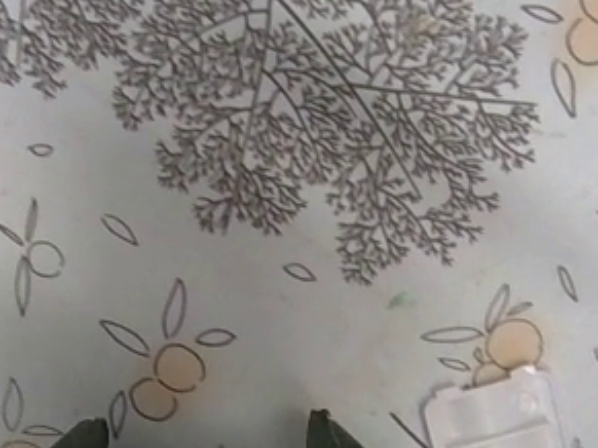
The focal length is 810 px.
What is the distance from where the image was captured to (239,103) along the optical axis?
0.141 m

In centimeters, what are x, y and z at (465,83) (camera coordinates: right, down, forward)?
(2.7, -2.3, 14.2)

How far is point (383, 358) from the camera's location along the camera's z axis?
0.148 metres

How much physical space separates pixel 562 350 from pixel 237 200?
64 millimetres

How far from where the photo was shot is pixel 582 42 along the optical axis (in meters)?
0.142

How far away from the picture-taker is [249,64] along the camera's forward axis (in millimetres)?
140

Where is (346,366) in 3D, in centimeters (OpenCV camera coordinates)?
(0.9, 2.6, 14.8)

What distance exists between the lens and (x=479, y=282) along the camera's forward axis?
147mm

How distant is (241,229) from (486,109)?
0.046 m

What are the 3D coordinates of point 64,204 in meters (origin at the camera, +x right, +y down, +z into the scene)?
(-0.042, -0.004, 0.142)

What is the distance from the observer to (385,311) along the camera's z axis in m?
0.147

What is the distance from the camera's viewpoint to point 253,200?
14.3 centimetres

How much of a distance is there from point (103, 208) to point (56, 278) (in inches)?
0.62

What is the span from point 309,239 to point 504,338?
0.130ft

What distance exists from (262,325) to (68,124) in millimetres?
49

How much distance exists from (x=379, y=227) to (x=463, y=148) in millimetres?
19

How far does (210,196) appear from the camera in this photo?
5.63 inches

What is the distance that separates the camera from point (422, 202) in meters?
0.144
